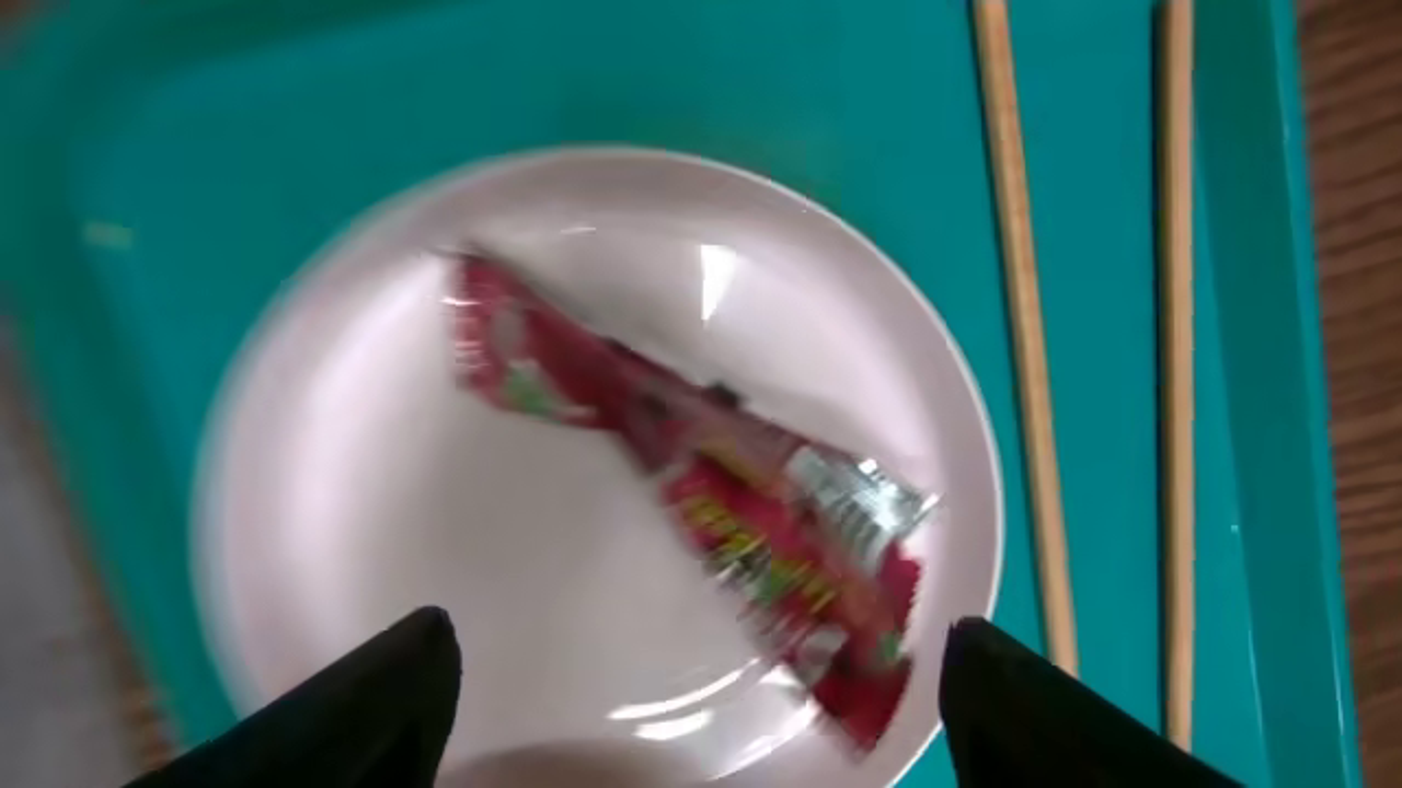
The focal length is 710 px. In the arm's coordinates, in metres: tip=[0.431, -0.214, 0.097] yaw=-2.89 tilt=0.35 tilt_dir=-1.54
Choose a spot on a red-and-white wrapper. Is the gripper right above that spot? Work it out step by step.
Red-and-white wrapper: at (702, 469)
Going straight down, the gripper lands at: (677, 530)
Gap right in the image ≈ 0.005 m
Gap up in the image ≈ 0.012 m
Image right, in the arm's axes = (cos(yaw), sin(yaw)) = (cos(-2.89), sin(-2.89)) = (-0.969, -0.249)
Image up, in the arm's axes = (-sin(yaw), cos(yaw)) = (0.249, -0.969)
Move = gap right × image right + gap up × image up = 0.005 × (-0.969, -0.249) + 0.012 × (0.249, -0.969) = (-0.002, -0.013) m
Target = tip + move = (0.431, -0.214) + (-0.002, -0.013) = (0.429, -0.227) m
Distance to move = √((-0.002)² + (-0.013)²) = 0.013 m
Lined up (within 0.02 m)? 0.013 < 0.02, so yes
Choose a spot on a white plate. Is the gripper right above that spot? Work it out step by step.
White plate: at (375, 482)
Going straight down, the gripper lands at: (677, 530)
Gap right in the image ≈ -0.074 m
Gap up in the image ≈ 0.001 m
Image right, in the arm's axes = (cos(yaw), sin(yaw)) = (cos(-2.89), sin(-2.89)) = (-0.969, -0.249)
Image up, in the arm's axes = (-sin(yaw), cos(yaw)) = (0.249, -0.969)
Move = gap right × image right + gap up × image up = -0.074 × (-0.969, -0.249) + 0.001 × (0.249, -0.969) = (0.072, 0.017) m
Target = tip + move = (0.431, -0.214) + (0.072, 0.017) = (0.503, -0.197) m
Distance to move = √(0.072² + 0.017²) = 0.074 m
Lined up (within 0.02 m)? 0.074 ≥ 0.02, so no
